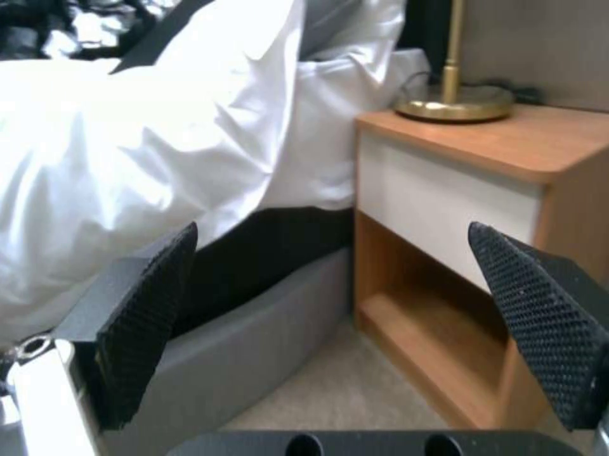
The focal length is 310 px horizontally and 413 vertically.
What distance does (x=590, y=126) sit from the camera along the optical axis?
1.505ft

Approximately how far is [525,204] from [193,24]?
48.7 cm

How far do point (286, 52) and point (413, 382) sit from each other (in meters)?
0.54

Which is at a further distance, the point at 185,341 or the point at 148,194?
the point at 185,341

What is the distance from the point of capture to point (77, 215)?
385 millimetres

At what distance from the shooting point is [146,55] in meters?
0.46

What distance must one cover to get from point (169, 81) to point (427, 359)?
0.60 m

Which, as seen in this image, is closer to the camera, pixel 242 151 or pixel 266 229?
pixel 242 151

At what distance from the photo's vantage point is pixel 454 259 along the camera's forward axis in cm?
47.9

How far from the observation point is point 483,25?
0.66 meters

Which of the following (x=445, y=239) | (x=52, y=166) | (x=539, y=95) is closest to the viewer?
(x=52, y=166)

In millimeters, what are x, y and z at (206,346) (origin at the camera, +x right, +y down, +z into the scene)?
(-176, 156, 543)

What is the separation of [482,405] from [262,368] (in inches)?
16.36

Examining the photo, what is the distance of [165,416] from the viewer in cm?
55.2

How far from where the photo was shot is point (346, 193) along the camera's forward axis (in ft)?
2.15

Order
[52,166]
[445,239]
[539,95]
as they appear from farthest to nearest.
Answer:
[539,95] → [445,239] → [52,166]

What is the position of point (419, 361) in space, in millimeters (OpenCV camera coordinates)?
(230, 202, 619)

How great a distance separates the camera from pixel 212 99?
422 millimetres

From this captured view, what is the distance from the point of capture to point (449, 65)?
20.09 inches

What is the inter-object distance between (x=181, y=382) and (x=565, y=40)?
0.83 metres

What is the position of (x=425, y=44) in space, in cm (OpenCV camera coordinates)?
(28.1, -32.6, 71.6)

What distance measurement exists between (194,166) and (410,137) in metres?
0.33

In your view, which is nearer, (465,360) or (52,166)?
(52,166)
